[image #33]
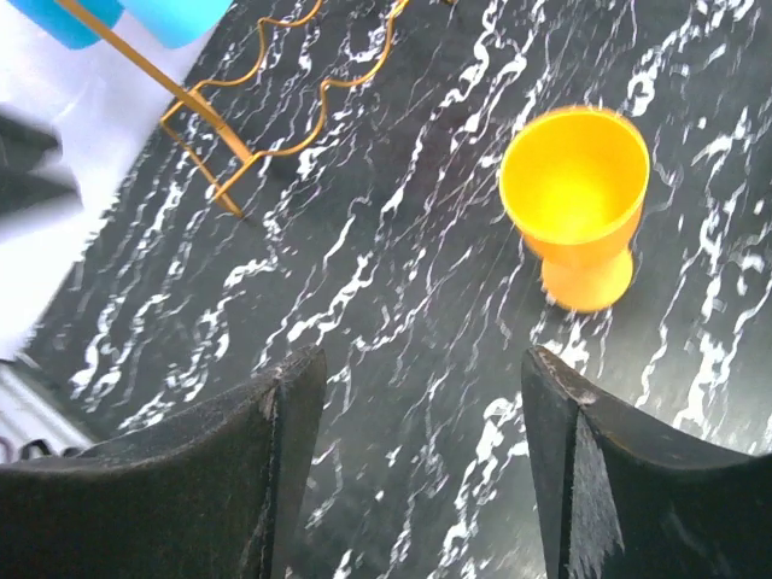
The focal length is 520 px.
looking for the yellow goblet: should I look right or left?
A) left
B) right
B
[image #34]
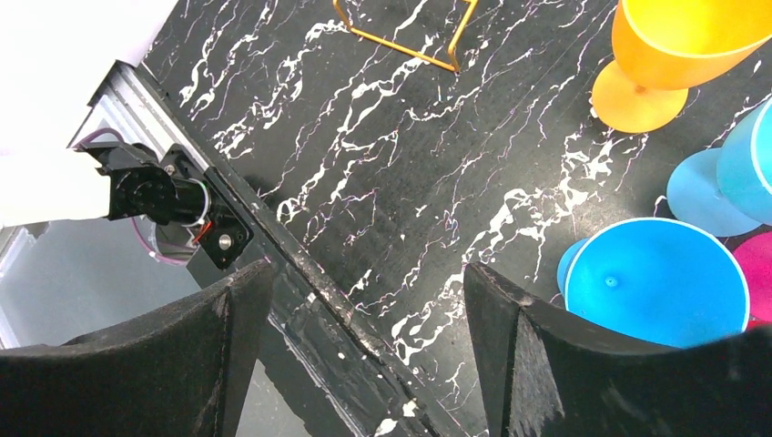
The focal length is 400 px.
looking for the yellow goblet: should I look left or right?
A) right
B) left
A
